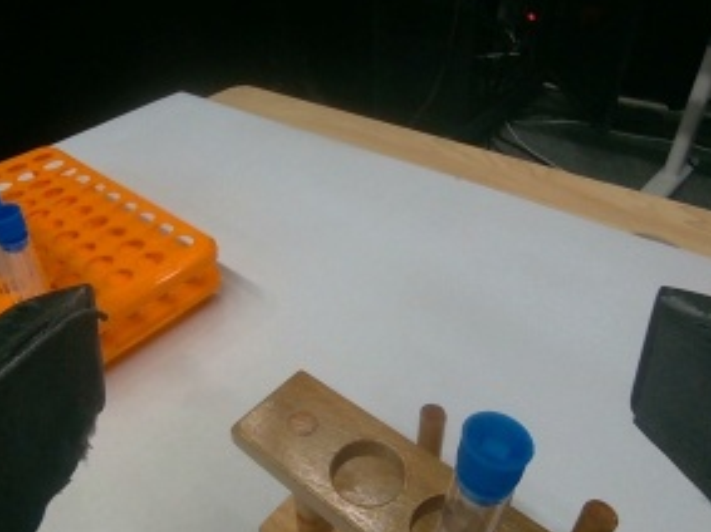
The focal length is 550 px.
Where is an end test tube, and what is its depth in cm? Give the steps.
Position in the image: (493, 455)
Endpoints: (451, 487), (509, 503)
Size in the image = √((509 - 451)² + (503 - 487)²) = 60 px
Actual size ≈ 1.4 cm
Depth = focal length × actual size / size in the image = 550 × 1.4 / 60 = 12.8 cm
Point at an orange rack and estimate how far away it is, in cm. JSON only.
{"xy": [114, 244], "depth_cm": 34.8}
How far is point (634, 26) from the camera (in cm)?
140.2
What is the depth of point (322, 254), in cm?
39.9
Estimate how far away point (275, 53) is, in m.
1.661
